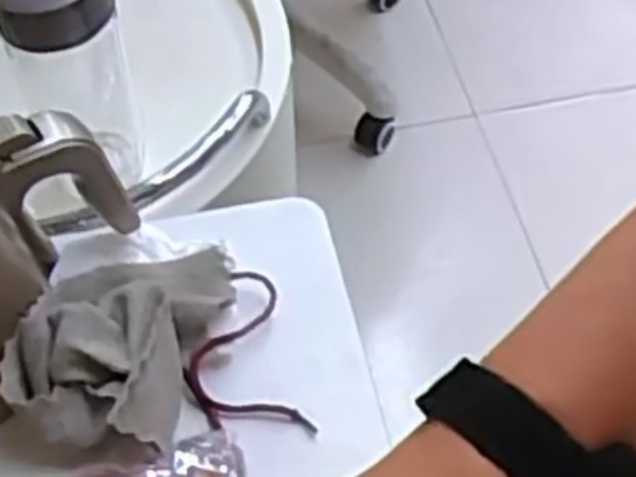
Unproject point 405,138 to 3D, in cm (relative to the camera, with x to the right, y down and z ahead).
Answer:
(12.5, -14.5, 155.3)

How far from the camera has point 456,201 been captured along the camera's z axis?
5.062ft

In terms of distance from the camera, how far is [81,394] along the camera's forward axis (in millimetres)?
570

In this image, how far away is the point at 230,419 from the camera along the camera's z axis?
0.597 metres

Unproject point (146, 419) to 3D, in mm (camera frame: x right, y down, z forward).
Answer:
(-92, 97, 558)

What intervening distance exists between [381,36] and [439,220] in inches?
12.71

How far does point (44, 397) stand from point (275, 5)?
0.437 metres

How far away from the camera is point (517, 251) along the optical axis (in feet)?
5.001

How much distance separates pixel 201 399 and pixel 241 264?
0.300 ft

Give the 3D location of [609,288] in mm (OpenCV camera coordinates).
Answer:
(84, 15, 317)

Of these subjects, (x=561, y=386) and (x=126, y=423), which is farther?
(x=126, y=423)

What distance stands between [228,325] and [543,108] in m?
1.074

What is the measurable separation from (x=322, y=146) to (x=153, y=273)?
929mm

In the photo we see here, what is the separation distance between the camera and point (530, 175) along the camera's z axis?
156.0 cm

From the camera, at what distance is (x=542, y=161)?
5.132ft

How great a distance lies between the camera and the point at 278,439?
23.37 inches

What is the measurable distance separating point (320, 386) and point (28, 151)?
21.4 cm

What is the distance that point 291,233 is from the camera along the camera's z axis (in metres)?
0.676

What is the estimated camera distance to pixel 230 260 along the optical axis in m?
0.644
